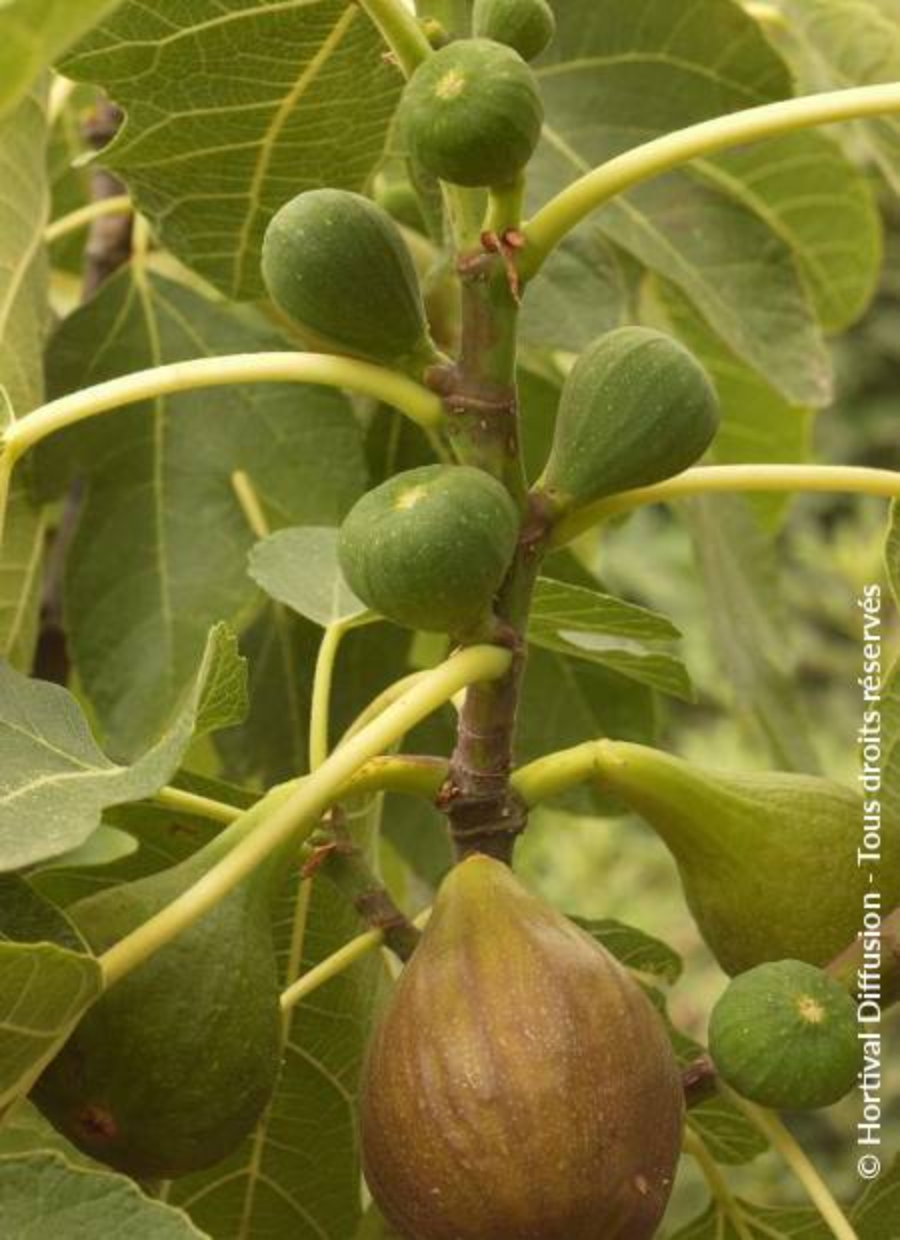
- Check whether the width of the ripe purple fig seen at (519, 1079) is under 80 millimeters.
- Yes.
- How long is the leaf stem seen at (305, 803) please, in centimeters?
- 8.7 centimeters.
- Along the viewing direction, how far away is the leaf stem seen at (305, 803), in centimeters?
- 51.9 centimeters.
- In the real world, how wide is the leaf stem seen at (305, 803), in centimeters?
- 0.7 centimeters.
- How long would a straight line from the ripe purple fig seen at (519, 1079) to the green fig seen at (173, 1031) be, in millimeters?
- 60 millimeters.
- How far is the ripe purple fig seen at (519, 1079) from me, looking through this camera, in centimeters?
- 49.1 centimeters.
